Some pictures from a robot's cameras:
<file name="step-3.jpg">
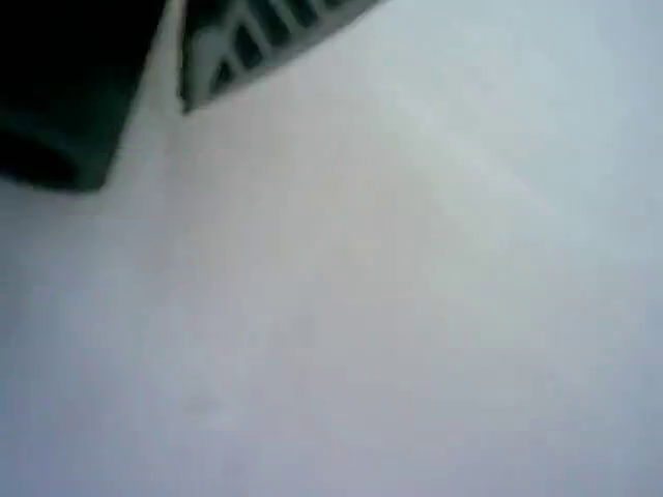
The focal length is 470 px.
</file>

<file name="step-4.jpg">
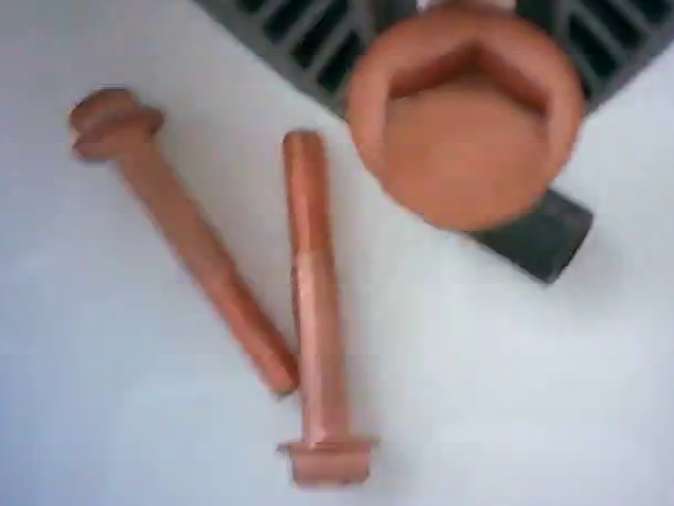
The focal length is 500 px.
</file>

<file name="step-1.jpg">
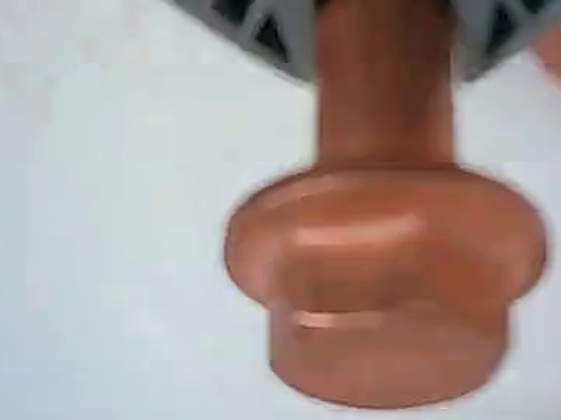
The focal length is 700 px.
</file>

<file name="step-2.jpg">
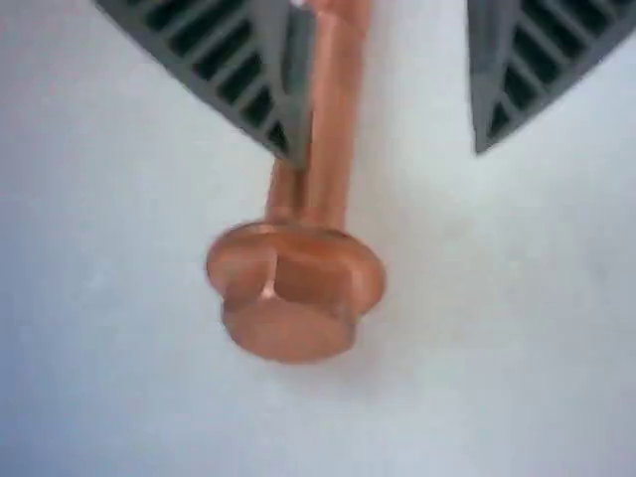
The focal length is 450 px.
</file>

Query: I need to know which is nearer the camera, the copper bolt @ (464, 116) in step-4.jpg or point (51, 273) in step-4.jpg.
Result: The copper bolt @ (464, 116) in step-4.jpg
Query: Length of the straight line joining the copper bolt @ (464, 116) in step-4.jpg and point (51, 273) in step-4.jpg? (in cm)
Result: 21.3cm
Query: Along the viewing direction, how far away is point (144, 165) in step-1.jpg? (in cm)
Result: 36.0cm
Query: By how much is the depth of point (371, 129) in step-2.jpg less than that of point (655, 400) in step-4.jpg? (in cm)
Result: 12.0cm
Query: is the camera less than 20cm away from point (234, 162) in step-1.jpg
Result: Nope
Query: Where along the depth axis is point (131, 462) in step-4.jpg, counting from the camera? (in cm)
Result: 22.6cm
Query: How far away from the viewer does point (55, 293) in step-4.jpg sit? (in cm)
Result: 22.2cm
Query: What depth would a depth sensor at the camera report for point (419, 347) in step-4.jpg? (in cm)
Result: 24.0cm
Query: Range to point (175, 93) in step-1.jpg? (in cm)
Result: 35.3cm
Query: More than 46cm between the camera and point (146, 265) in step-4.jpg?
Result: Nope
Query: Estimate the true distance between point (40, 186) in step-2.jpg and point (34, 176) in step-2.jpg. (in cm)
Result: 0.3cm
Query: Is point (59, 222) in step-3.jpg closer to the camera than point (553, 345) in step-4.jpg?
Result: Yep
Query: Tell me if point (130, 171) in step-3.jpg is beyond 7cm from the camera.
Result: Yep
